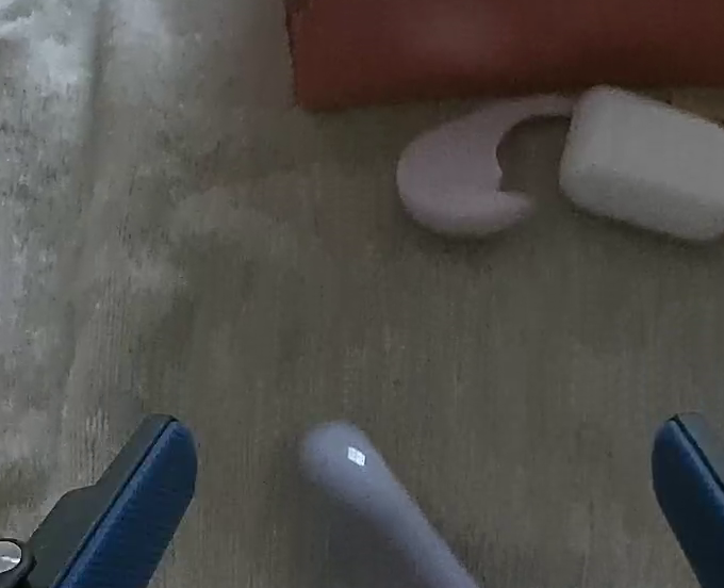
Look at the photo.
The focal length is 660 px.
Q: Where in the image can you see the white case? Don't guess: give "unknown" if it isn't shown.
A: (645, 164)
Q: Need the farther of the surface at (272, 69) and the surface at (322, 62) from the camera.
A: The surface at (272, 69)
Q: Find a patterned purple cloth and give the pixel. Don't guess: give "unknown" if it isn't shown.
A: unknown
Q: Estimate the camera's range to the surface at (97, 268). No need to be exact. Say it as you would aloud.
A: Eighteen centimetres
